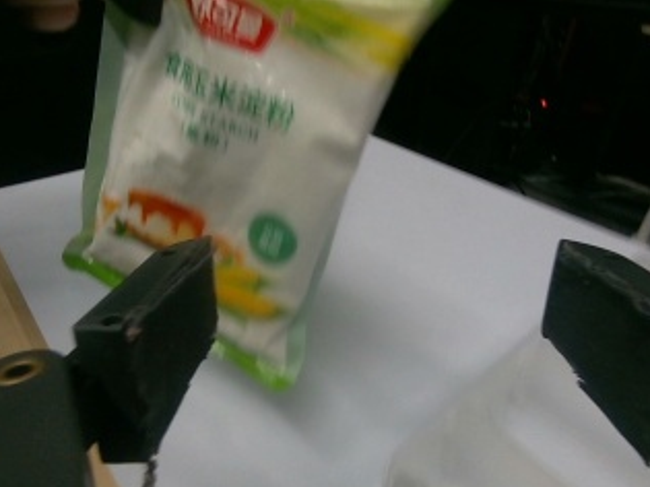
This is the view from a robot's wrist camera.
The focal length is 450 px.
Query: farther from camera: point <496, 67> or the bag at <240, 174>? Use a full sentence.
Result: Measured from the camera, the farther of point <496, 67> and the bag at <240, 174> is point <496, 67>.
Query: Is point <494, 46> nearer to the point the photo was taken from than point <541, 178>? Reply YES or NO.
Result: YES
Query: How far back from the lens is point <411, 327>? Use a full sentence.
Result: The picture puts point <411, 327> at a depth of 35.6cm.
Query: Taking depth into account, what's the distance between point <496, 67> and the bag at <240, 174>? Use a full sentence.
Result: The estimated distance from the bag at <240, 174> to point <496, 67> is 204.3cm.
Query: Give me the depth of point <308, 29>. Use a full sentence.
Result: The camera depth at point <308, 29> is 17.5cm.
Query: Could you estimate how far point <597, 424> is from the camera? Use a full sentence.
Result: The distance between the lens and point <597, 424> is 26.1cm.
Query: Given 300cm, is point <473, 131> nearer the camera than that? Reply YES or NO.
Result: YES
